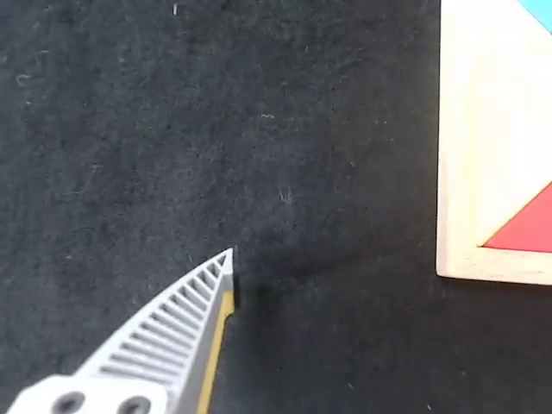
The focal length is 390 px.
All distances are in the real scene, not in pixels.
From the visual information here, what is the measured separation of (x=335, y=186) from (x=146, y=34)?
90 mm

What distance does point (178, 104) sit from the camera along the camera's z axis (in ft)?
0.47

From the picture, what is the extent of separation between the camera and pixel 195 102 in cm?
14.2

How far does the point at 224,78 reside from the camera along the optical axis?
14.3 cm

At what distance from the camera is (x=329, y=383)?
0.13m

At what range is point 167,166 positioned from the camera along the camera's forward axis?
0.14 m

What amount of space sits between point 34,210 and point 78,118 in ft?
0.12

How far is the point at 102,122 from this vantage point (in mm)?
143

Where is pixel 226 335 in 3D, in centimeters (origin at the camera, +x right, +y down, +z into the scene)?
(-1.4, 4.5, 13.3)

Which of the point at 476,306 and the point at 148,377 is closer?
the point at 148,377

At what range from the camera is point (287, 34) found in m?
0.14

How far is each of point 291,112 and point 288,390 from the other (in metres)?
0.10

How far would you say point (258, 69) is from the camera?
0.466 ft

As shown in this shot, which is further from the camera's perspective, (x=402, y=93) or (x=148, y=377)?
(x=402, y=93)

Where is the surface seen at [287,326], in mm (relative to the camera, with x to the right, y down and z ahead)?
(7, 42, 132)

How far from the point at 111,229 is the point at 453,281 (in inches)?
4.65

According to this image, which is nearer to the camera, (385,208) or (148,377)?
(148,377)

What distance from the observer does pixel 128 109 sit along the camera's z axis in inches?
5.64

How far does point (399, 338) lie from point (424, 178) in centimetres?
5.4

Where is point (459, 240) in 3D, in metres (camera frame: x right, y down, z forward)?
(0.064, 0.013, 0.132)

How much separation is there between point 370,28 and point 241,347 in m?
0.12
